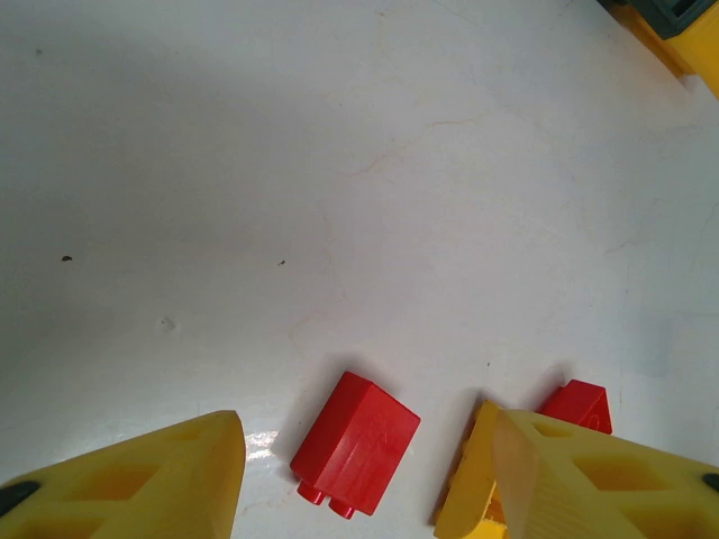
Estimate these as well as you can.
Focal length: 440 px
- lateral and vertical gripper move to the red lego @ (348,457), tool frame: left: 0.2 inches, down: 1.9 inches
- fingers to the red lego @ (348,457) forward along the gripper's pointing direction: 1.4 inches
